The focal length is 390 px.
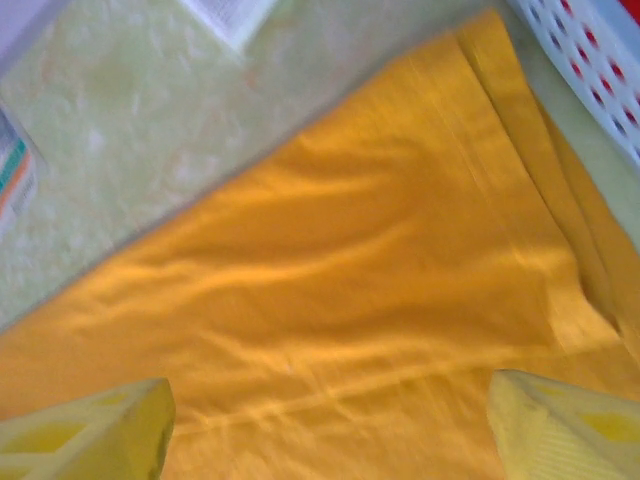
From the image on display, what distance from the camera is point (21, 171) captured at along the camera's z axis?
340 millimetres

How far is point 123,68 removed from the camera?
11.47 inches

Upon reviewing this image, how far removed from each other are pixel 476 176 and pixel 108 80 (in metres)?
0.279

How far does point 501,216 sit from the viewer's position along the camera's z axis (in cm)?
19.0

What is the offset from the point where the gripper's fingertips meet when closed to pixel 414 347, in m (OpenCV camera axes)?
(0.048, 0.021, 0.117)

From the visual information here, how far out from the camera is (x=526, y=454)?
78 millimetres

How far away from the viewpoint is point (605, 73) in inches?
5.20

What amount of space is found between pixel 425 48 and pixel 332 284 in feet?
0.432

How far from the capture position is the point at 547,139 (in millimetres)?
181

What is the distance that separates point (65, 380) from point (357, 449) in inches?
10.18

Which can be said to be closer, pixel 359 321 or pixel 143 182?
pixel 359 321

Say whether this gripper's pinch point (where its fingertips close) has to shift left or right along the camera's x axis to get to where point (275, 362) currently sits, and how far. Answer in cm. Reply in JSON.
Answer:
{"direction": "left", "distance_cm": 3.1}

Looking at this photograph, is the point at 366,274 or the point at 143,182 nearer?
the point at 366,274

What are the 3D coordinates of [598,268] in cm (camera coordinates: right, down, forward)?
(12.5, 1.3, 17.5)

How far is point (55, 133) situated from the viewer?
325 mm

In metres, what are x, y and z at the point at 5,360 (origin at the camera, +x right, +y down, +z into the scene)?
(-0.297, 0.112, 0.361)

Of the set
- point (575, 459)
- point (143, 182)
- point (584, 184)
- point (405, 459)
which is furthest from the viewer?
point (143, 182)

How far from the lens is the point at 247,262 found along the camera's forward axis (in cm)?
24.3

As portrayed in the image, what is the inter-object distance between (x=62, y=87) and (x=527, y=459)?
0.393 meters

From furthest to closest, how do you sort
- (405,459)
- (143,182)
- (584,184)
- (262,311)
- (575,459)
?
(143,182), (262,311), (405,459), (584,184), (575,459)

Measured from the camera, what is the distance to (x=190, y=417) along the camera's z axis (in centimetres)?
26.9

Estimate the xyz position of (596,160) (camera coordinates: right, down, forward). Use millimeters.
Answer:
(125, -37, 176)

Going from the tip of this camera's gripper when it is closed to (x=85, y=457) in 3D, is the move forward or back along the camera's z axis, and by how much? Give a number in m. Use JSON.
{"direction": "back", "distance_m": 0.030}

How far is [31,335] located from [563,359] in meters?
0.409

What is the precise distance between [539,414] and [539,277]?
12.9cm

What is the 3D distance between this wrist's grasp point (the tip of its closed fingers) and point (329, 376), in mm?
143
